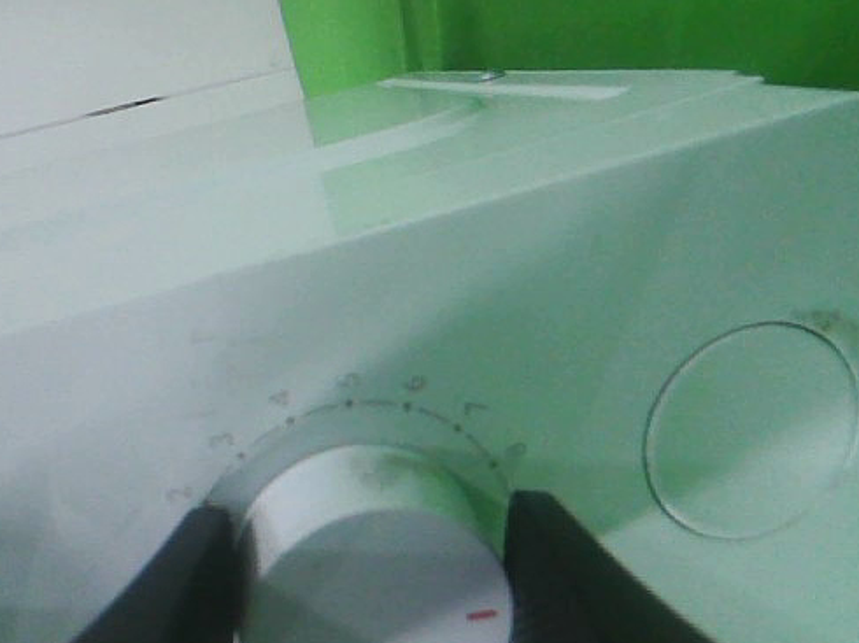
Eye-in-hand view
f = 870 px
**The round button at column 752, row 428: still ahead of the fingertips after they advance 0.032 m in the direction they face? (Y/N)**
N

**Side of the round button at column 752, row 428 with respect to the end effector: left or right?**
right

